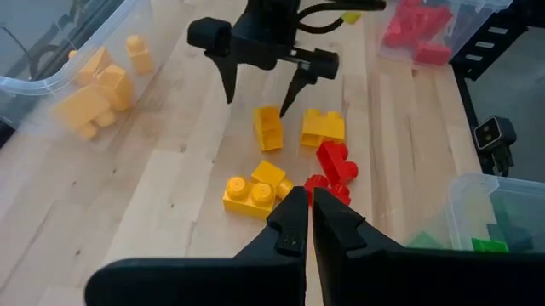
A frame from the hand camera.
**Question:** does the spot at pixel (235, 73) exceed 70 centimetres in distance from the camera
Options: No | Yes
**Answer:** No

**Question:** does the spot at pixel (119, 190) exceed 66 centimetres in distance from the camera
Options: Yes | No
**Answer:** No

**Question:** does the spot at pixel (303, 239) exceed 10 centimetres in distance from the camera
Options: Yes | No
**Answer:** No

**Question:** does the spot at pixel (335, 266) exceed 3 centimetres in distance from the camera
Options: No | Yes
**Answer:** Yes

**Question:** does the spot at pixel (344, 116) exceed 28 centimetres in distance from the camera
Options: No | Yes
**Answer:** Yes

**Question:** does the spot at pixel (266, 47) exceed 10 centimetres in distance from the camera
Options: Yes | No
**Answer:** Yes

